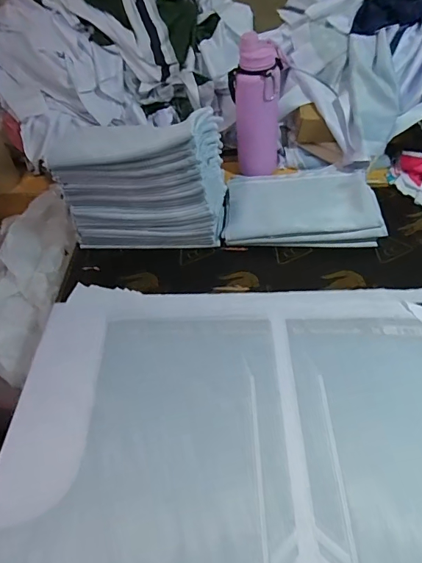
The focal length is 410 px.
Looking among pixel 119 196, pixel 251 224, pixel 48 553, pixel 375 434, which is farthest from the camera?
pixel 251 224

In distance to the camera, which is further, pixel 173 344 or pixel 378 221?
pixel 378 221

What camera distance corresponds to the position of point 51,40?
36.08 inches

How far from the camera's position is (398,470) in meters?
0.568

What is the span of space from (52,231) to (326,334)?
2.063 ft

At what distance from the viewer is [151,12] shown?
887 mm

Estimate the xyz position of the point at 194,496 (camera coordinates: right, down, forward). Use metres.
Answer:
(-0.023, 0.296, 0.567)

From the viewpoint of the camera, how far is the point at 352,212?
0.812 meters

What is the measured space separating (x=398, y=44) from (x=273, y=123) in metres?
0.286

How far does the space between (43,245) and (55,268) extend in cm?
6.1

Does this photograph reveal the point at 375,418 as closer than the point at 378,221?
Yes

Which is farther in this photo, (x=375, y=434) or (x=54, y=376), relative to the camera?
(x=54, y=376)

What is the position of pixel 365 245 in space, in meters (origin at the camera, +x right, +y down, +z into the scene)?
(0.308, -0.071, 0.825)

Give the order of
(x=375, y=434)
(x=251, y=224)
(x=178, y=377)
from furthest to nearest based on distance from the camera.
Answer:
(x=251, y=224)
(x=178, y=377)
(x=375, y=434)

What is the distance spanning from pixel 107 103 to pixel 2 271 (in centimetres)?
45.4

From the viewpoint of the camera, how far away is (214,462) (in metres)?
0.593

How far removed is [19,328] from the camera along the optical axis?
86.2 cm

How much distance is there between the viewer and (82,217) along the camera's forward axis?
2.663 ft

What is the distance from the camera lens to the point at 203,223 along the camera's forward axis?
31.48 inches

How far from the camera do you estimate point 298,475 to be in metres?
0.574

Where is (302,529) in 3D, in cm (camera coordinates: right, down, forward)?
(11.8, 32.0, 53.2)

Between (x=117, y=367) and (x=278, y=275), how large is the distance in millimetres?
348

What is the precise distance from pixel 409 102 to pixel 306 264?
388mm
